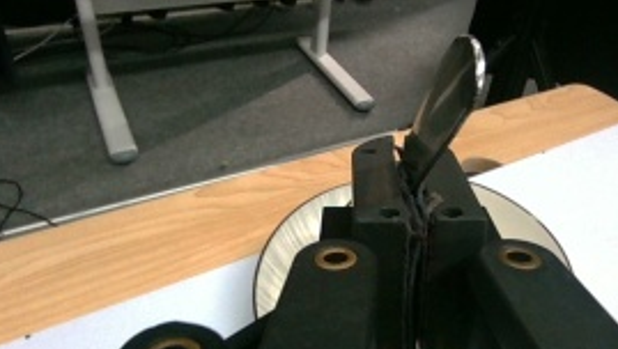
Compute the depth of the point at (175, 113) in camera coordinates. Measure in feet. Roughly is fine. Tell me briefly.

From the viewpoint of this photo, the point at (175, 113) is 5ft away.

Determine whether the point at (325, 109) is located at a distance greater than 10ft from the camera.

no

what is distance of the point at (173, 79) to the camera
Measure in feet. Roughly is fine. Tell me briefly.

Relative to the camera, the point at (173, 79) sits at a depth of 6ft.

